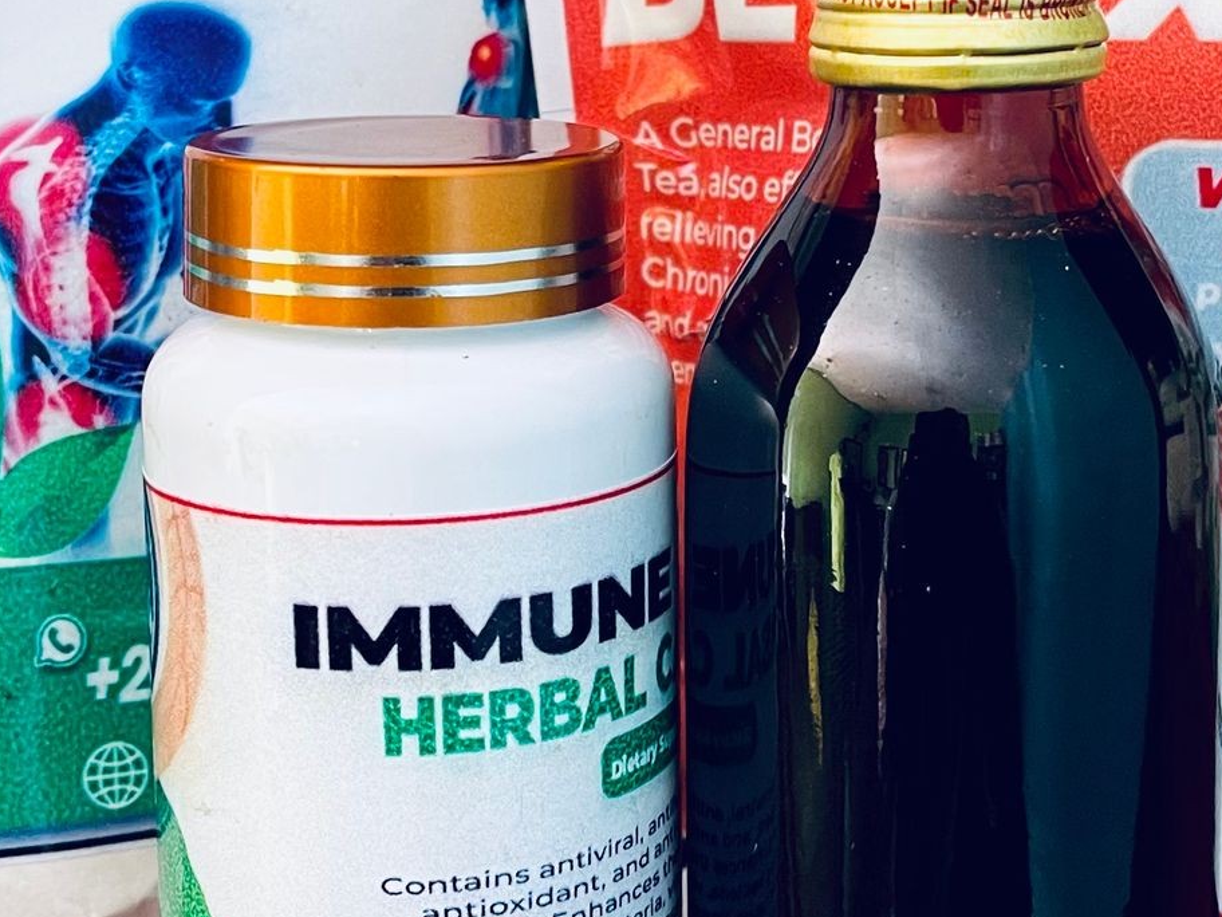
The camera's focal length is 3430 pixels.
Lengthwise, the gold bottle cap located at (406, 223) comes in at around 4 cm.
